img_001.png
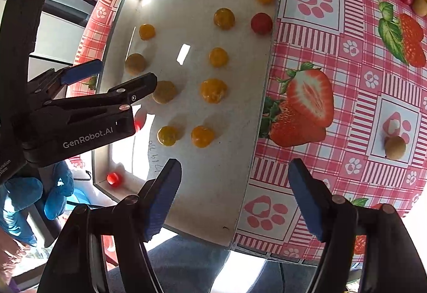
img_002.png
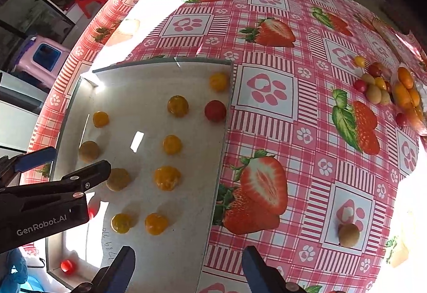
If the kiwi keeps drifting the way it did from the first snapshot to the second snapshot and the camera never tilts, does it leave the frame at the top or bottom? Bottom
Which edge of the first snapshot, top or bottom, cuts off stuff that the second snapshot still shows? Top
